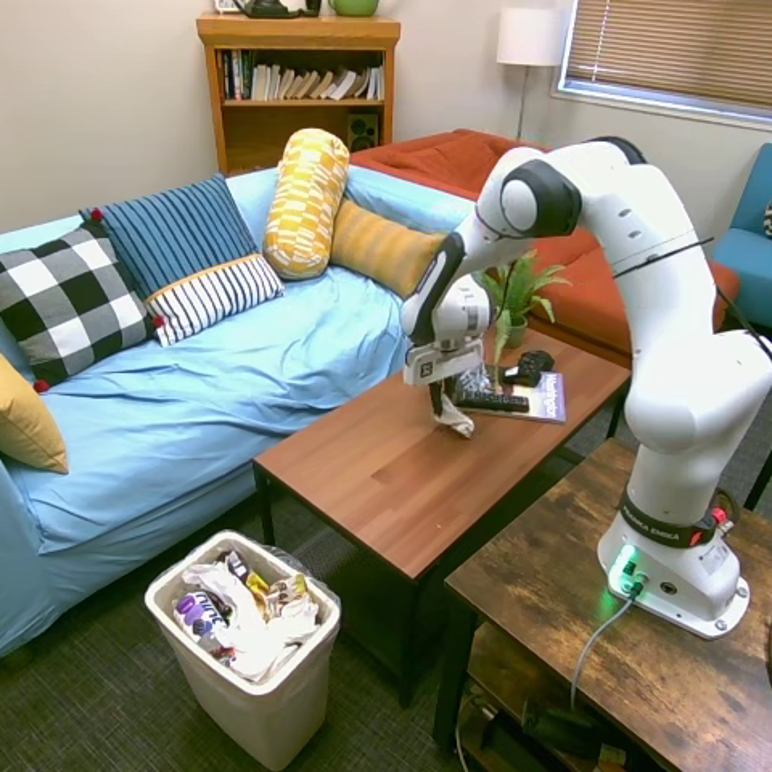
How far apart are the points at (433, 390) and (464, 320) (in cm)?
24.7
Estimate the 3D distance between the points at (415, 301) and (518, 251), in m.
0.22
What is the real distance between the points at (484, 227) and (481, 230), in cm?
0.8
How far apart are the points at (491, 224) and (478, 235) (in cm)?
3.2
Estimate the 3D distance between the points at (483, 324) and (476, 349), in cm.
19.3
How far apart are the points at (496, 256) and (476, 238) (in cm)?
4.2
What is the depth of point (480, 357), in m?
1.41
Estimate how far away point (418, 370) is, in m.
1.32
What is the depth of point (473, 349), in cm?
139.5
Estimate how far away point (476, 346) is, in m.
1.39
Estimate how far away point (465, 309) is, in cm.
118.7
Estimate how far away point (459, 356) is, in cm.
137.6
